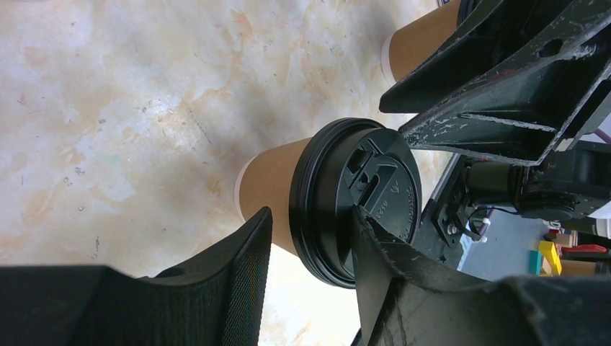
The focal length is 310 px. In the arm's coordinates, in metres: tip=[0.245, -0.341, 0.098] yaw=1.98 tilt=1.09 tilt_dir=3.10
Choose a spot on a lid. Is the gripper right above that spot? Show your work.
Lid: pixel (357, 199)
Spot straight below the gripper: (310, 213)
Offset right in the picture ≈ 0.017 m
Offset up in the picture ≈ 0.006 m
Picture right, in the arm's axes = (cos(yaw), sin(yaw)) = (cos(1.98), sin(1.98)) = (-0.398, 0.917)
Picture up, in the arm's axes = (-sin(yaw), cos(yaw)) = (-0.917, -0.398)
Move = offset right * picture right + offset up * picture up = 0.017 * (-0.398, 0.917) + 0.006 * (-0.917, -0.398) = (-0.012, 0.013) m
Target = tip + move = (0.245, -0.341) + (-0.012, 0.013) = (0.233, -0.328) m
Length of the move = sqrt((-0.012)^2 + 0.013^2) = 0.018 m
Lined up (within 0.02 m)? 0.018 < 0.02, so yes
